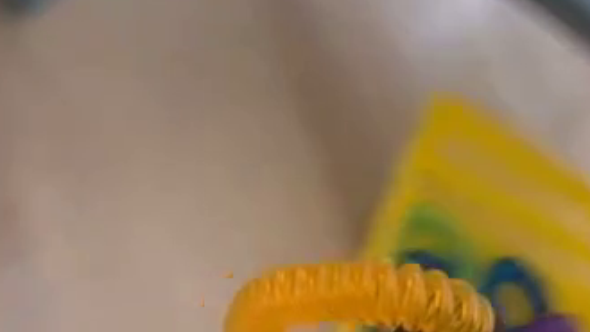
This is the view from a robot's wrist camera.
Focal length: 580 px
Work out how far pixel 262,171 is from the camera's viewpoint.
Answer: 9.5 inches
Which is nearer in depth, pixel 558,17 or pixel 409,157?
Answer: Pixel 558,17
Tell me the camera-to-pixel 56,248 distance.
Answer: 8.2 inches
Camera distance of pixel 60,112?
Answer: 9.0 inches
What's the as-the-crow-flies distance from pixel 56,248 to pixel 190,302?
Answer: 1.8 inches
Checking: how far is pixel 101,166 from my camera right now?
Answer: 8.8 inches
